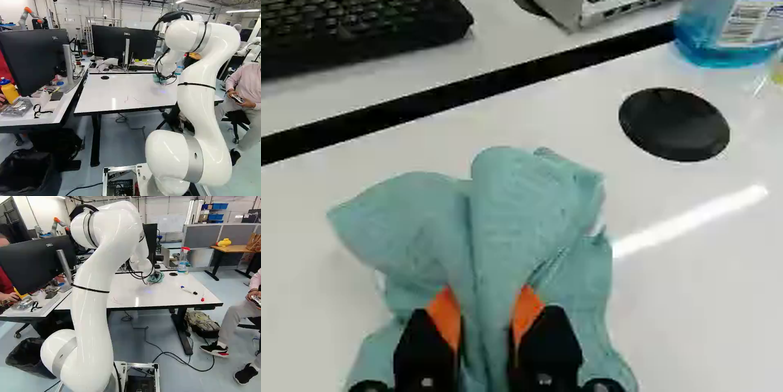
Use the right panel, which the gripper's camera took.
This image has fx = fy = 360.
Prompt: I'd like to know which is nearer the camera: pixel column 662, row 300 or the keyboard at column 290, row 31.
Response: Pixel column 662, row 300

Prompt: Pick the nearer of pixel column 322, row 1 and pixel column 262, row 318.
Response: Pixel column 262, row 318

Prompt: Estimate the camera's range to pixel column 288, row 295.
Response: 21.1 centimeters

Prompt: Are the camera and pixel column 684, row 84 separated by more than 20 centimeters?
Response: Yes

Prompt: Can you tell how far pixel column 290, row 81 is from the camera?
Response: 32.7 centimeters

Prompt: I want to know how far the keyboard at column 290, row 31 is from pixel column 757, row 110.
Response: 42.4 centimeters

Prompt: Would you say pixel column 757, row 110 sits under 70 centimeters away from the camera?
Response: Yes

